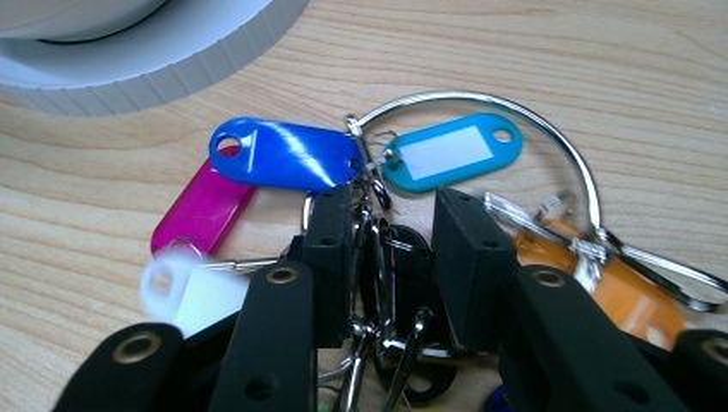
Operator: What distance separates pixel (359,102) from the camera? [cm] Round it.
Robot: Roughly 14 centimetres.
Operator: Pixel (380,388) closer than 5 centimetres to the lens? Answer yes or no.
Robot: No.
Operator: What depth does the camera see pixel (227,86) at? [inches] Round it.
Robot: Roughly 6 inches.
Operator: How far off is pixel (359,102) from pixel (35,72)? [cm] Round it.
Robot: Roughly 12 centimetres.
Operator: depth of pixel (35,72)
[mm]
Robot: Roughly 140 millimetres.
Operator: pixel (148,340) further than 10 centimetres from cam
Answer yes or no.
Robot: No.
